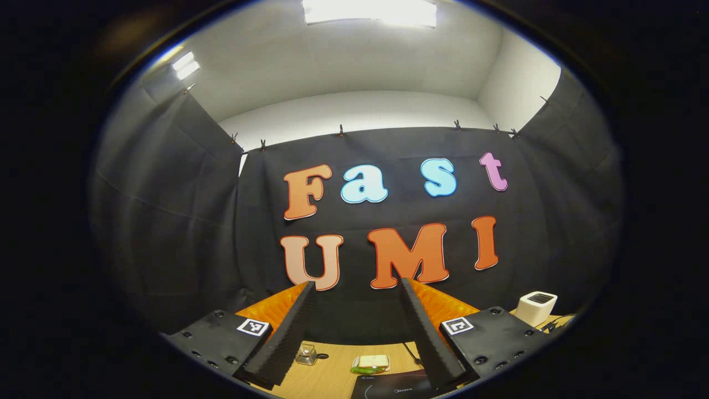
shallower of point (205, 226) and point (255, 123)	point (205, 226)
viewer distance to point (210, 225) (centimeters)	62.1
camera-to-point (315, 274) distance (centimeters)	70.2
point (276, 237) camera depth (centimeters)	80.6
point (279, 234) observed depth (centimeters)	81.0
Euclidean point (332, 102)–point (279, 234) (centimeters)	222.8
